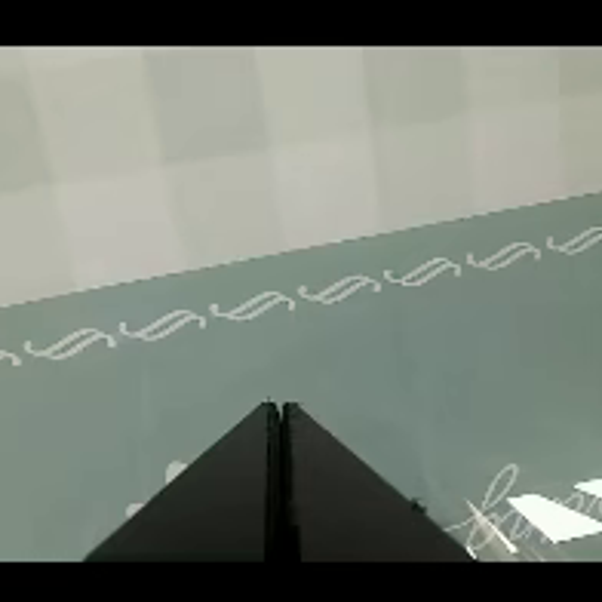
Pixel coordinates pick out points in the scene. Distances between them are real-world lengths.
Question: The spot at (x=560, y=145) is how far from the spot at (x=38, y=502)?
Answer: 0.254 m

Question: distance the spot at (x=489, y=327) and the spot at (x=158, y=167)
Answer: 0.151 m

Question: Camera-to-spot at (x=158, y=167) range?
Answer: 0.272 m

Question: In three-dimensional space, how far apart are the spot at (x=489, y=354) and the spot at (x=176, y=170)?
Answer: 0.151 m

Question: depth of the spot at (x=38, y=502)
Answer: 0.284 m

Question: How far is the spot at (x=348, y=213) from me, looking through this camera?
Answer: 0.291 m

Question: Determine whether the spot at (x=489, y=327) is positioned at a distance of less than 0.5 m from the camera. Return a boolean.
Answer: true

